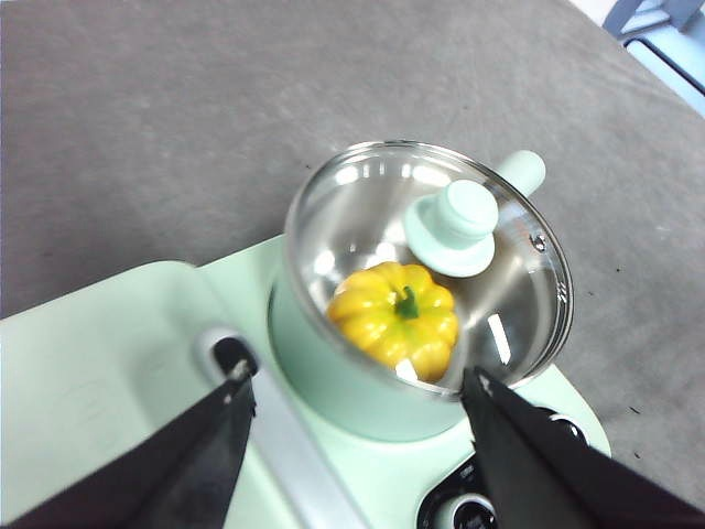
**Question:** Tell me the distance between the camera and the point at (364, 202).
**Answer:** The camera is 29.7 cm from the point at (364, 202).

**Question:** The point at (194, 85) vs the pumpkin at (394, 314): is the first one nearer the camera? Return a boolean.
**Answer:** False

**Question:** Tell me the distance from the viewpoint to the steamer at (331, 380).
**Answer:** The camera is 25.2 cm from the steamer at (331, 380).

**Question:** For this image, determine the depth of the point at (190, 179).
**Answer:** 42.8 cm from the camera.

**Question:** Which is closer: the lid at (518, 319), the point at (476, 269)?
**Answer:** The nearer one is the point at (476, 269).

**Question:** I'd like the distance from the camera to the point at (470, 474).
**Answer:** Somewhere near 29.5 cm.

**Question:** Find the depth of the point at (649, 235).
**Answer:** It's roughly 55.6 cm from the lens.

